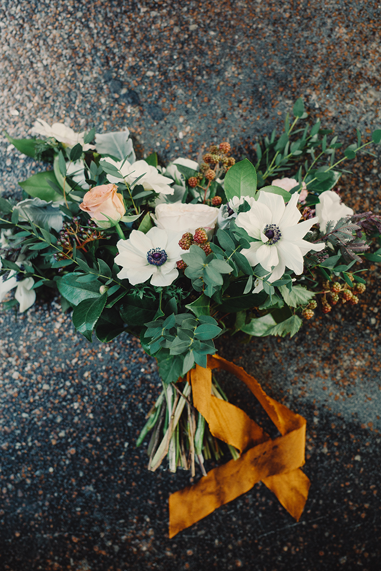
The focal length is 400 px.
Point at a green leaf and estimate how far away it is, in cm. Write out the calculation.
Location: (88, 314)
Opposite edges: (80, 332), (104, 293)
Size in the image = sqrt((104 - 80)**2 + (332 - 293)**2) = 46 px
Real size ~ 4.7 cm
Depth = focal length * real size / size in the image = 400 * 4.7 / 46 = 40.9 cm
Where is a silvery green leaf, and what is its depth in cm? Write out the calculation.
Location: (40, 213)
Opposite edges: (16, 204), (62, 221)
Size in the image = sqrt((62 - 16)**2 + (221 - 204)**2) = 49 px
Real size ~ 6.3 cm
Depth = focal length * real size / size in the image = 400 * 6.3 / 49 = 51.4 cm
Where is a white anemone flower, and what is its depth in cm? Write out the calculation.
Location: (276, 235)
Opposite edges: (266, 192), (283, 273)
Size in the image = sqrt((283 - 266)**2 + (273 - 192)**2) = 83 px
Real size ~ 7.5 cm
Depth = focal length * real size / size in the image = 400 * 7.5 / 83 = 36.1 cm
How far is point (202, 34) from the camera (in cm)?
56.2
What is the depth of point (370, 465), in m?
0.583
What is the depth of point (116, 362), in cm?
58.2
